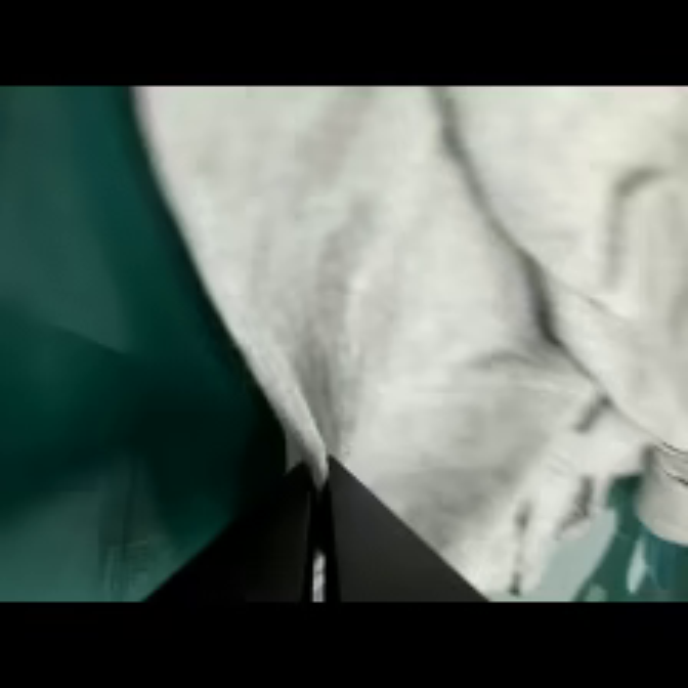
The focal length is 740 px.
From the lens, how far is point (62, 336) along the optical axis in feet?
0.422

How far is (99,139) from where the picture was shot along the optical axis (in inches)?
4.86

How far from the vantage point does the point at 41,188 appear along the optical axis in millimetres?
120

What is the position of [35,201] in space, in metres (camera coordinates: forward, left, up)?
(0.119, 0.046, 0.025)

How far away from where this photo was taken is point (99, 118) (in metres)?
0.123

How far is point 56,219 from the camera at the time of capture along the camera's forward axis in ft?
0.401

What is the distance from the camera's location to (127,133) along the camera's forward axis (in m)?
0.126

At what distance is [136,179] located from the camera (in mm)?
129

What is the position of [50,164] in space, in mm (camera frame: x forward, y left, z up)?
(120, 44, 31)

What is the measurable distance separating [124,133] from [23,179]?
0.019 metres

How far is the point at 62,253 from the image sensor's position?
4.91 inches

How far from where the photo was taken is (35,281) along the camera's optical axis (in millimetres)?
123

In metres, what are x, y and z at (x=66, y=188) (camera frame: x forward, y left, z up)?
(0.122, 0.042, 0.028)
